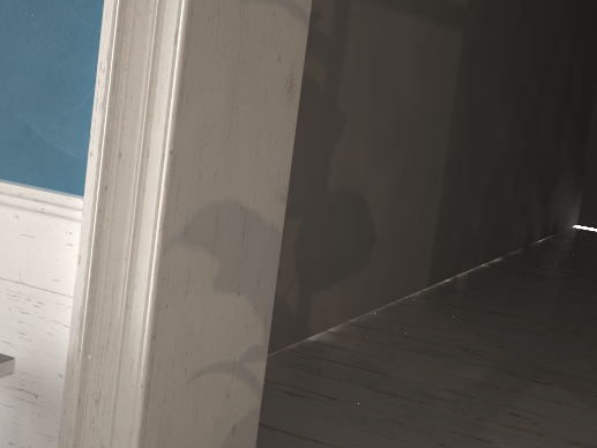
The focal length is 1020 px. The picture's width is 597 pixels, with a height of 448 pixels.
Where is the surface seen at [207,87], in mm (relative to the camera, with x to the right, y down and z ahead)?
(-144, -216, 1604)

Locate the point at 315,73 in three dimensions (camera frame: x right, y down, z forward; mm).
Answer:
(51, -441, 2971)

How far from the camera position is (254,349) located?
1926 millimetres

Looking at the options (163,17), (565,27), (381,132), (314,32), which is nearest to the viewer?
(163,17)

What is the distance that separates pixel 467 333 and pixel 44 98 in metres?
2.27

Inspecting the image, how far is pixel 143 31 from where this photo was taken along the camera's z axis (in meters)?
1.54

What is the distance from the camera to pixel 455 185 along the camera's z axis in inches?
174

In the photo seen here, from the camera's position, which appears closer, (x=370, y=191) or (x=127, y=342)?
(x=127, y=342)

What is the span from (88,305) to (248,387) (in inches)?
17.4

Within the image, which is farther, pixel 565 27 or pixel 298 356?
pixel 565 27

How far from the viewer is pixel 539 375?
10.4 ft

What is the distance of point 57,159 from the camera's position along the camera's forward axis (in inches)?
66.0

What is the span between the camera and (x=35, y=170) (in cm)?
170

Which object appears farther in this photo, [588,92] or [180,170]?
[588,92]

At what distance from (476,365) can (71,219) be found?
1852 mm

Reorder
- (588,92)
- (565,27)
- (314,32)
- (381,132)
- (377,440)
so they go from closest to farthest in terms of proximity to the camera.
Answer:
(377,440), (314,32), (381,132), (565,27), (588,92)

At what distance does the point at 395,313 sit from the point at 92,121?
92.9 inches

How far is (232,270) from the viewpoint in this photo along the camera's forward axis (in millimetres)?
1791

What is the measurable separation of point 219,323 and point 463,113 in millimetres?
2769

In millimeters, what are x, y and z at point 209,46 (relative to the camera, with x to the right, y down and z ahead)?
(-139, -278, 1588)

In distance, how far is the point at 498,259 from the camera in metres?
5.32

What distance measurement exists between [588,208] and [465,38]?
335 cm

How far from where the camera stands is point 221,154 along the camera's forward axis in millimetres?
1681
